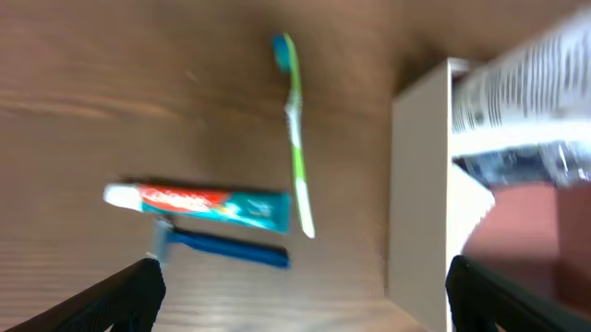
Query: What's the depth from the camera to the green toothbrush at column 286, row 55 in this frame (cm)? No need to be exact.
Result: 28
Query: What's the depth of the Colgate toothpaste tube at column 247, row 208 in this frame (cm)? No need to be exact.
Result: 25
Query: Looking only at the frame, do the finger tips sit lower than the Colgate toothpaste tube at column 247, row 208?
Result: yes
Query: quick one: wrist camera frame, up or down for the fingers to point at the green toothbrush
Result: up
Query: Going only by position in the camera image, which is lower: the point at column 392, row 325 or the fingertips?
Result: the point at column 392, row 325
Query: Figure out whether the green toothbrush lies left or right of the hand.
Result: left
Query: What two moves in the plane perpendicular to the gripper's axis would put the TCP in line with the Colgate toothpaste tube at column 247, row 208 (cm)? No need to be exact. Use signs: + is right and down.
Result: -4, 7
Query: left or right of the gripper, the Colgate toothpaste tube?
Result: left
